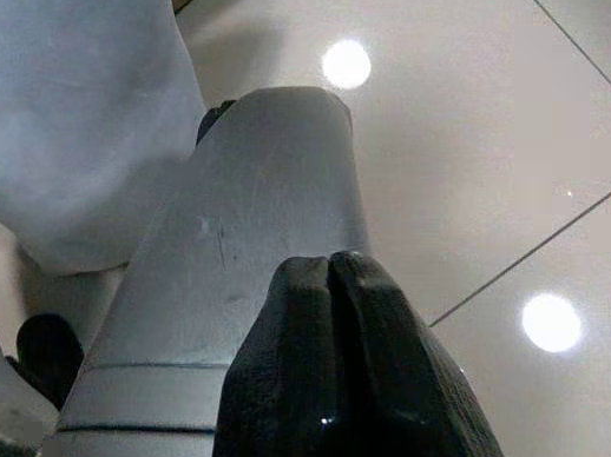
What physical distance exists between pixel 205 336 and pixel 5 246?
570 millimetres

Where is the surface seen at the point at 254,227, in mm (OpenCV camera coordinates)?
(-14, 0, 132)

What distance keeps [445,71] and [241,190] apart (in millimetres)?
541

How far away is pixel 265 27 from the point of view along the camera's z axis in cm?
62.2

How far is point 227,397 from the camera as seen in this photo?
0.212ft

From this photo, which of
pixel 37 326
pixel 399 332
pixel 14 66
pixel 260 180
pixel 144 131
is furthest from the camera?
pixel 37 326

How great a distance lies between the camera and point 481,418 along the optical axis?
0.064 meters

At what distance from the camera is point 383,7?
0.625m

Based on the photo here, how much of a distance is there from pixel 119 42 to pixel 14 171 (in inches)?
4.99

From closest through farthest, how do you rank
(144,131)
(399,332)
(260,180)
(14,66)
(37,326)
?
(399,332)
(260,180)
(14,66)
(144,131)
(37,326)

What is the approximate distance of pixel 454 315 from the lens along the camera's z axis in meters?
0.575

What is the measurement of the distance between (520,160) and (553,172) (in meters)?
0.042

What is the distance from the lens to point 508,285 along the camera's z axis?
581mm

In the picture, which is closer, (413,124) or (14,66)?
(14,66)

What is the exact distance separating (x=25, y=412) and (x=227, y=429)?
46.7cm

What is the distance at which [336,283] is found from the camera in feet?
0.270

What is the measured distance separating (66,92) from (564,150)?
0.558 metres

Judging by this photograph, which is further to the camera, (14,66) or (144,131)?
(144,131)

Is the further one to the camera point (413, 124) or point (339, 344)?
point (413, 124)

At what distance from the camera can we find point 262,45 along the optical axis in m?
0.619

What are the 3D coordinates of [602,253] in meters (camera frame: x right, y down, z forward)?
(0.354, 0.030, 0.586)

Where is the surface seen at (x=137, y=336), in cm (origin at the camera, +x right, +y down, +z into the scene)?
(-3.9, 2.5, 11.1)

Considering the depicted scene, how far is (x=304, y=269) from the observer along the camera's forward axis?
0.086m
